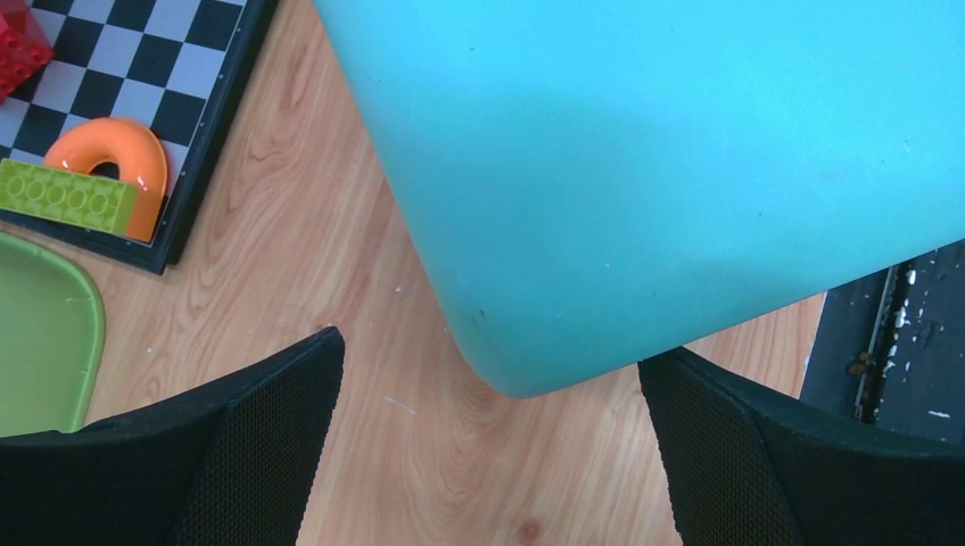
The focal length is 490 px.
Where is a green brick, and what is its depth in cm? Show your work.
Position in the image: (51, 193)
Opposite edges: (60, 222), (70, 172)
Apparent size = √((70 - 60)² + (222 - 172)²) = 51 px
Physical size ≈ 3.2 cm
Distance = focal length × physical size / apparent size = 490 × 3.2 / 51 = 30.7 cm
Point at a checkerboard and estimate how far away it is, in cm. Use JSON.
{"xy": [149, 63], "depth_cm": 34.4}
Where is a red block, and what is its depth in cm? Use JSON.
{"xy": [25, 44], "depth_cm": 34.6}
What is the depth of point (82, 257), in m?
0.354
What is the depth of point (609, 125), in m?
0.106
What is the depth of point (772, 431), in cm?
7.9
